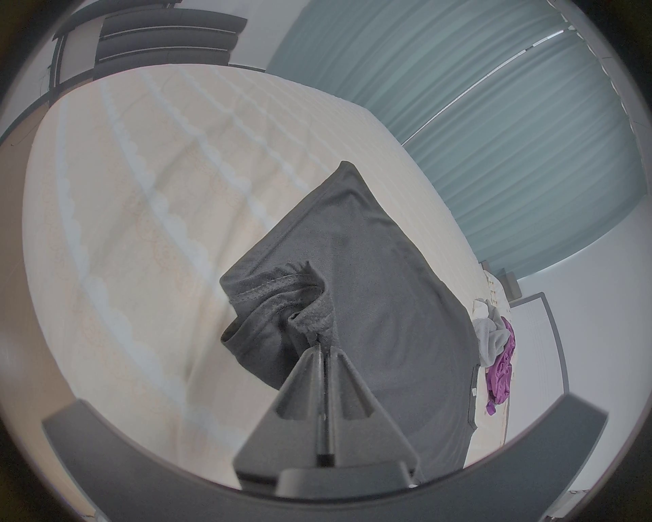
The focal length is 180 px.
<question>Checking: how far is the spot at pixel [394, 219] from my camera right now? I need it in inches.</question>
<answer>Approximately 13.7 inches.</answer>
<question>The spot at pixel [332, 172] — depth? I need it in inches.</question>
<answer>Estimated at 10.9 inches.</answer>
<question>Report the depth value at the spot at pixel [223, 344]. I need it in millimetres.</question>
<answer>Roughly 104 millimetres.</answer>
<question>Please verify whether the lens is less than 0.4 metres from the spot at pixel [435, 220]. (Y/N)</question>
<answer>N.</answer>
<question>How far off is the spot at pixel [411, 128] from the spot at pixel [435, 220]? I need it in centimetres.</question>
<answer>About 105.0 centimetres, straight-line.</answer>
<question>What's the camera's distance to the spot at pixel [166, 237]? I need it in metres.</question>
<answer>0.105 metres or so.</answer>
